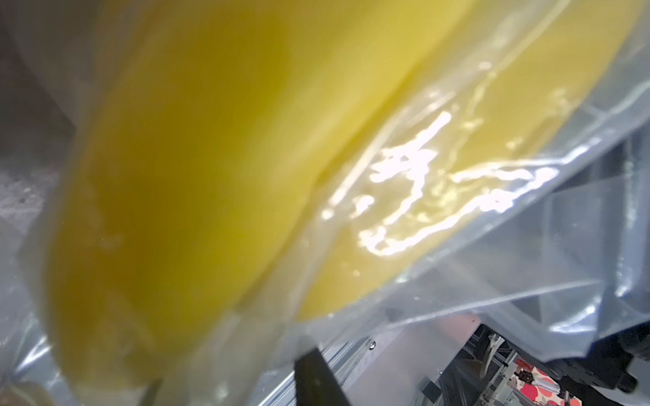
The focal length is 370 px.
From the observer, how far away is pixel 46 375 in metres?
0.133

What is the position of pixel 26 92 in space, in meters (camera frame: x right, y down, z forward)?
(-0.080, -0.027, 0.082)

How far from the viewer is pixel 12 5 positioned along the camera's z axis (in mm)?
71

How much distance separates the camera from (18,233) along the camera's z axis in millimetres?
99

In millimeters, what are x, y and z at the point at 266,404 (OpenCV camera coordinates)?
(-50, 146, 309)

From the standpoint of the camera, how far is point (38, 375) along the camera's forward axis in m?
0.130

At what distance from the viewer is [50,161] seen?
0.315 feet

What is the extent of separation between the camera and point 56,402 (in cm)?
14.3

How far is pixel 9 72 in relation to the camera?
0.077 meters

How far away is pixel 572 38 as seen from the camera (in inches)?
2.12

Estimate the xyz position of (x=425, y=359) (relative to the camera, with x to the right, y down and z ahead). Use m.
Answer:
(0.154, 0.236, 0.705)

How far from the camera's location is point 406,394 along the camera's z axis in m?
0.733
